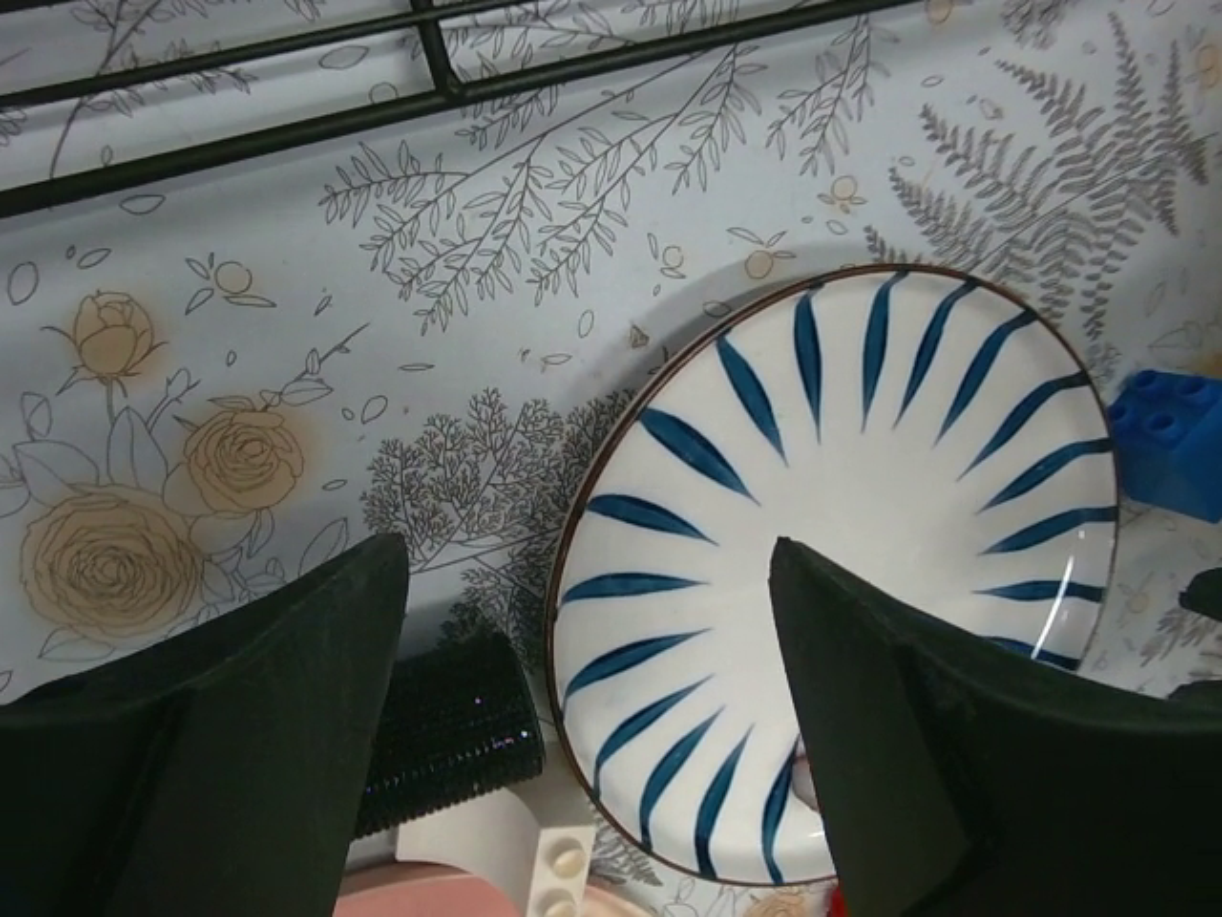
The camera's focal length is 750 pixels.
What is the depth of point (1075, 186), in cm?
23.7
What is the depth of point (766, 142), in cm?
20.4
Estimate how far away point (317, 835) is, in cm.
10.2
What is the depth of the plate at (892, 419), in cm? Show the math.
Physical size ≈ 19.7 cm
Edge pixels: (577, 767), (1067, 347)
Apparent size = √((1067 − 577)² + (767 − 347)²) = 645 px
Distance from the camera = focal length × physical size ÷ apparent size = 750 × 19.7 ÷ 645 = 22.9 cm
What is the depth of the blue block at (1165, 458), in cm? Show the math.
Physical size ≈ 4.6 cm
Edge pixels: (1165, 373), (1165, 507)
Apparent size = 507 − 373 = 134 px
Distance from the camera = focal length × physical size ÷ apparent size = 750 × 4.6 ÷ 134 = 25.7 cm
